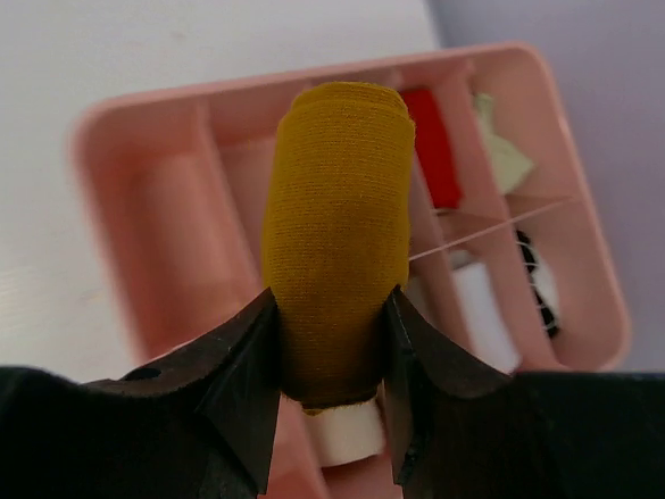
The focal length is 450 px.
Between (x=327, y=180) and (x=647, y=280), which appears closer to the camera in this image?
(x=327, y=180)

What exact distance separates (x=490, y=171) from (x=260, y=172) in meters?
0.16

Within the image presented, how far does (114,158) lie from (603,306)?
341mm

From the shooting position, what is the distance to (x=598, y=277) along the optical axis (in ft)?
1.05

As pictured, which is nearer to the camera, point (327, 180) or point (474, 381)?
point (474, 381)

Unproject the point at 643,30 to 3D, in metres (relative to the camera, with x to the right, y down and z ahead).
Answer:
(0.197, -0.139, 0.269)

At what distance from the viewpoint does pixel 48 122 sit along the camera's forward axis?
26.6cm

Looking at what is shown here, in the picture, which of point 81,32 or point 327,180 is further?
point 81,32

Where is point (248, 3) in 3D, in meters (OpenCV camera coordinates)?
(-0.061, -0.178, 0.319)

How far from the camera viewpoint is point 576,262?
33.1 centimetres

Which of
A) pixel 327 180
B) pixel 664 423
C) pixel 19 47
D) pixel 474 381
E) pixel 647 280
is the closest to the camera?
pixel 664 423

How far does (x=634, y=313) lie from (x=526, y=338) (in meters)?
0.09

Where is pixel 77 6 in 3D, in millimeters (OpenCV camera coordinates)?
(-158, -151, 278)

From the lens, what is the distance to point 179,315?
280mm

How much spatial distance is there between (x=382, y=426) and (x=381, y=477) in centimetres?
2.8

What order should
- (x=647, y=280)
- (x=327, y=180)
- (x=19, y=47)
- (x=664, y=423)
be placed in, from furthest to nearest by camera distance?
1. (x=647, y=280)
2. (x=19, y=47)
3. (x=327, y=180)
4. (x=664, y=423)

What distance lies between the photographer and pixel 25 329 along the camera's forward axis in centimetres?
25.3

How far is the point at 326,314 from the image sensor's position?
0.12 m

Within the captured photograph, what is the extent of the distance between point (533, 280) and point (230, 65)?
0.28 meters

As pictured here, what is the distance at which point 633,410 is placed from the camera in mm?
31

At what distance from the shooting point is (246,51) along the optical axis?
316 millimetres

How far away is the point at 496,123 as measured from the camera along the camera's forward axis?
347 mm

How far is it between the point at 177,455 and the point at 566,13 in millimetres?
373
